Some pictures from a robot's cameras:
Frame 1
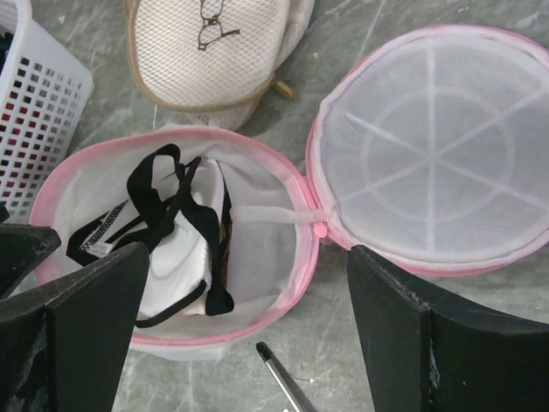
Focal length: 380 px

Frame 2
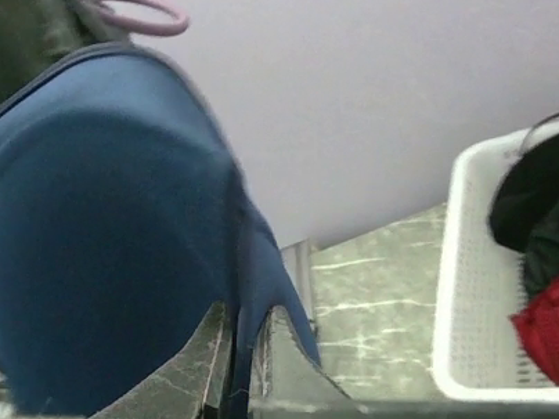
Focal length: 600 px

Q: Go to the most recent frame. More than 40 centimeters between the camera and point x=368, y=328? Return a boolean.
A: true
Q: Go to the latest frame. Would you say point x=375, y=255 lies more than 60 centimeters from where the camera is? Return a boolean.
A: true
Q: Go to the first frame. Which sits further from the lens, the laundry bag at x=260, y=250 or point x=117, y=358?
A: the laundry bag at x=260, y=250
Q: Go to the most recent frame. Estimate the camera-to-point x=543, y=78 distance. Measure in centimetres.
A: 74 centimeters
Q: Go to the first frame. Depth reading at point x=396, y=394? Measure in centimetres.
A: 10 centimeters
